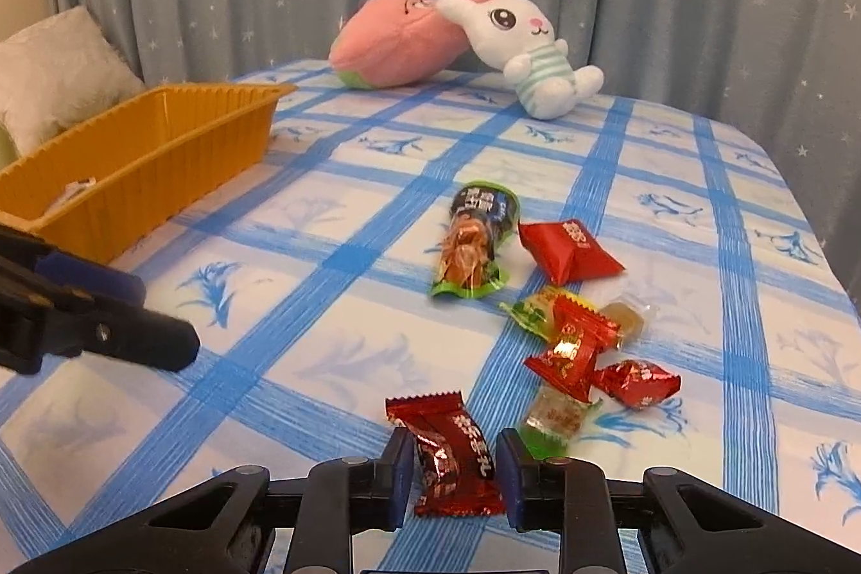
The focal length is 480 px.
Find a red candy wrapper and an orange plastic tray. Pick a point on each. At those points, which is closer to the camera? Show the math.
Red candy wrapper: at (456, 464), depth ≈ 14.4 cm
Orange plastic tray: at (167, 146), depth ≈ 26.7 cm
Depths: 14.4 < 26.7
Closer to the camera: red candy wrapper
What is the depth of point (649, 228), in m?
0.323
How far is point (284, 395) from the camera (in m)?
0.202
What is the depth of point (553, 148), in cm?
43.1
